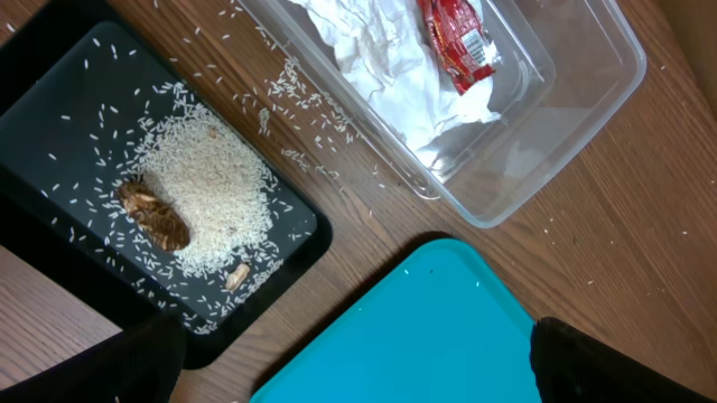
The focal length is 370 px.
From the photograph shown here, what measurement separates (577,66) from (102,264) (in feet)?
1.486

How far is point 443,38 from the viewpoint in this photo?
304 millimetres

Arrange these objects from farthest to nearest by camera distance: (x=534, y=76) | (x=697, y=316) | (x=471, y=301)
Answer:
(x=697, y=316) > (x=471, y=301) > (x=534, y=76)

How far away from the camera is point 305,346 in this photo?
14.66 inches

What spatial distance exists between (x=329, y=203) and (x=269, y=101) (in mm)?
107

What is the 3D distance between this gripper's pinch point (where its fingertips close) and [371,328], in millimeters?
300

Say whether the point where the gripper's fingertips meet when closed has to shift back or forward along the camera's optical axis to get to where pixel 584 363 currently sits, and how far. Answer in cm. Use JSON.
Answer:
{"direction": "back", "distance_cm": 2.1}

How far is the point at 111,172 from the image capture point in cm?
30.0

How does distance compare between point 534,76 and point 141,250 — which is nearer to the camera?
point 141,250

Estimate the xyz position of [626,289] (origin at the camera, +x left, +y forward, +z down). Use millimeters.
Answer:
(-327, 444, 106)

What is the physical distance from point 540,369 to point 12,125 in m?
0.383

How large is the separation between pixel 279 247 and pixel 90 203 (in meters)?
0.161

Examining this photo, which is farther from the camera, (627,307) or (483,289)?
(627,307)

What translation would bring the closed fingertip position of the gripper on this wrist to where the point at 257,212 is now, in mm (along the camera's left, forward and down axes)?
(94, 236, -26)

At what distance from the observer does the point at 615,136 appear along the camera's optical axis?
39.9cm

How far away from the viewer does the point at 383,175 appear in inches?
13.91

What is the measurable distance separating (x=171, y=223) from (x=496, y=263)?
32.6 cm

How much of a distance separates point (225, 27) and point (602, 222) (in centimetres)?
44.2

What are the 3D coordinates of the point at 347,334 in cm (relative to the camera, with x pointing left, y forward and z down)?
(1.4, 37.5, 13.5)

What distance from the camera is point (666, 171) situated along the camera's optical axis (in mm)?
422

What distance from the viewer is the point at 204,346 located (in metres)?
0.344

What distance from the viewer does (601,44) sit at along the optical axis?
27.8 centimetres

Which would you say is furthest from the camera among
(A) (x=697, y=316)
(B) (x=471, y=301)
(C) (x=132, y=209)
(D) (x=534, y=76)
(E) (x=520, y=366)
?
(A) (x=697, y=316)

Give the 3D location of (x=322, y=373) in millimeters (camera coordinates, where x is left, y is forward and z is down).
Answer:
(41, 379, 178)

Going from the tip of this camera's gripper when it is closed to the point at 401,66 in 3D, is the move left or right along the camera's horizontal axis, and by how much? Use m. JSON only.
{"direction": "right", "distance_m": 0.035}

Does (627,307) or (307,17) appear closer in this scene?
(307,17)

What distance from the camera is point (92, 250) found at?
1.016 feet
